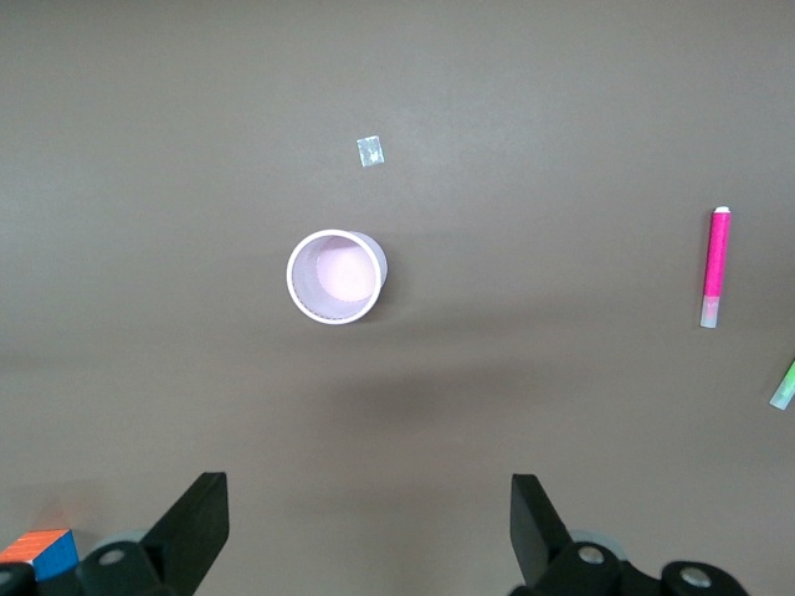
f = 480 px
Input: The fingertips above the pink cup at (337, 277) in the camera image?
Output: no
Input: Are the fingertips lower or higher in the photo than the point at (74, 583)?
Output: higher
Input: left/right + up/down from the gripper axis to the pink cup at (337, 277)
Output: 0.063 metres to the left, 0.058 metres up
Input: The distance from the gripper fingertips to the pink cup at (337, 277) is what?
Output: approximately 0.395 metres
